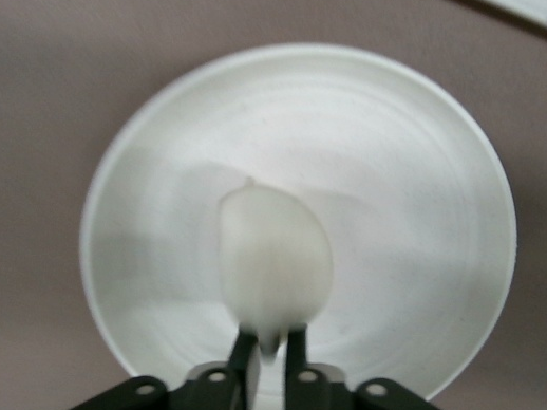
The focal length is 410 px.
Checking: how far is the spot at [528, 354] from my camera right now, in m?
0.23 m
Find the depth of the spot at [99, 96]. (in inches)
7 in
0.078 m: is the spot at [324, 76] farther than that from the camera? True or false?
true
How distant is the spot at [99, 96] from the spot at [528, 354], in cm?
27 cm
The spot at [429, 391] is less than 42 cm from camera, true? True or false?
true
